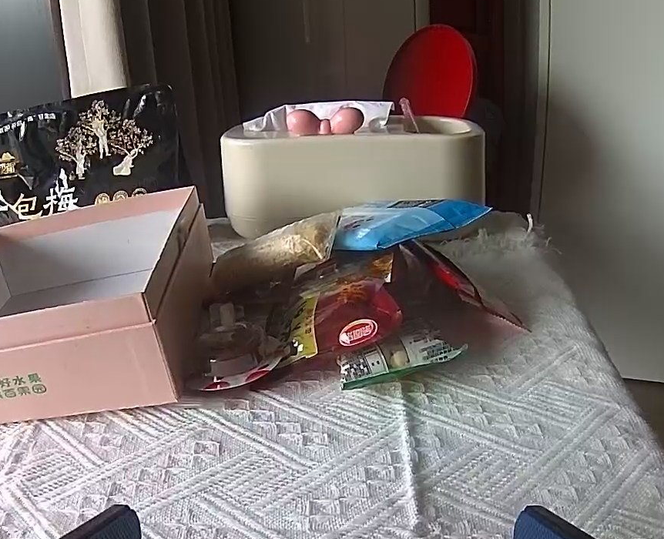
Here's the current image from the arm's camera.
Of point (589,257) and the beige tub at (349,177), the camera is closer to the beige tub at (349,177).
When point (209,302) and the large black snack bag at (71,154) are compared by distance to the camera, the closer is point (209,302).
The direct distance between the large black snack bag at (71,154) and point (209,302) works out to 0.25 metres.
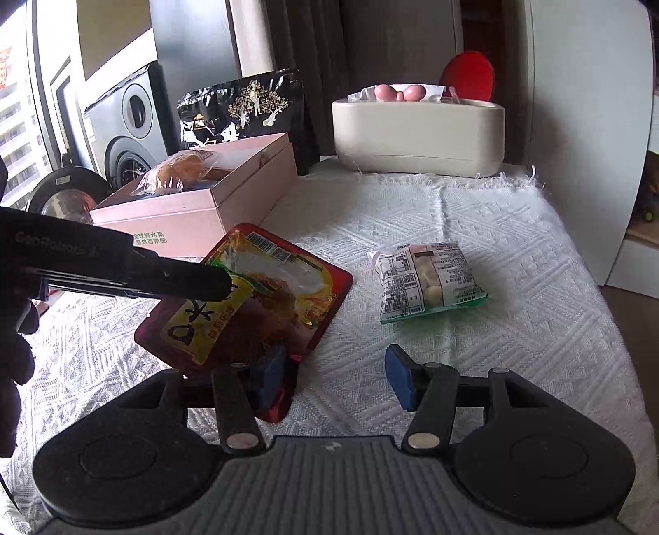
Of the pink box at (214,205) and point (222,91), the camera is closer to the pink box at (214,205).
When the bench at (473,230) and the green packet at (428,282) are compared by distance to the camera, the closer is the green packet.
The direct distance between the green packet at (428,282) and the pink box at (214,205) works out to 0.18 metres.
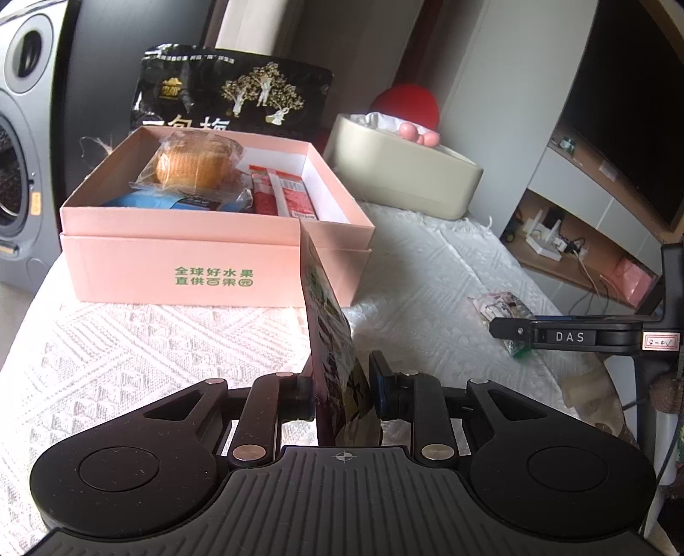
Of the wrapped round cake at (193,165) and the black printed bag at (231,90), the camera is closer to the wrapped round cake.
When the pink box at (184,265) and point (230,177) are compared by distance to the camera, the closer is the pink box at (184,265).
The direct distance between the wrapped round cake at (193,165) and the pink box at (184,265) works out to 0.07 metres.
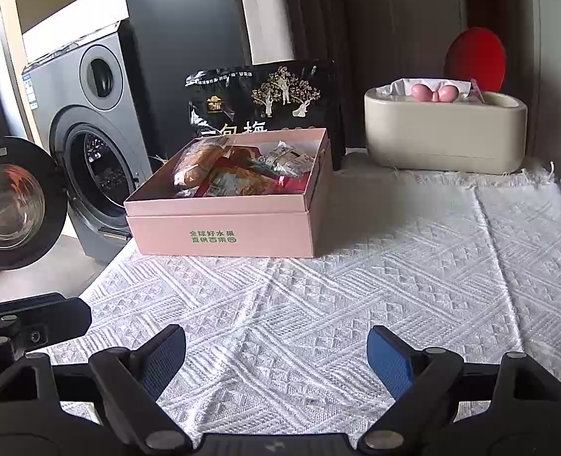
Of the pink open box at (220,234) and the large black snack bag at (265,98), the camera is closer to the pink open box.
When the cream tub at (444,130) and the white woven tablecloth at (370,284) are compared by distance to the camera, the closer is the white woven tablecloth.
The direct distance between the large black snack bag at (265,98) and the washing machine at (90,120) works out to 0.70 metres.
